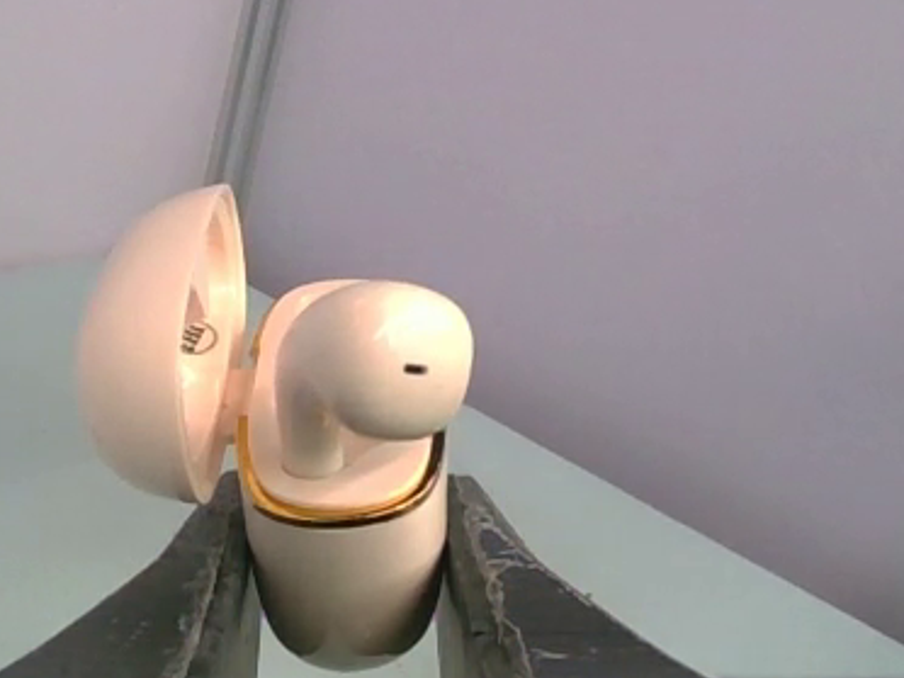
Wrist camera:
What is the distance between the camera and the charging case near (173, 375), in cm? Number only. 10
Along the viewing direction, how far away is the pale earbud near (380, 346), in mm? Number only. 95
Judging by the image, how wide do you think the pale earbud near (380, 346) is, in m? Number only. 0.02
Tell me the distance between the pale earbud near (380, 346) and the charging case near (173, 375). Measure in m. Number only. 0.02
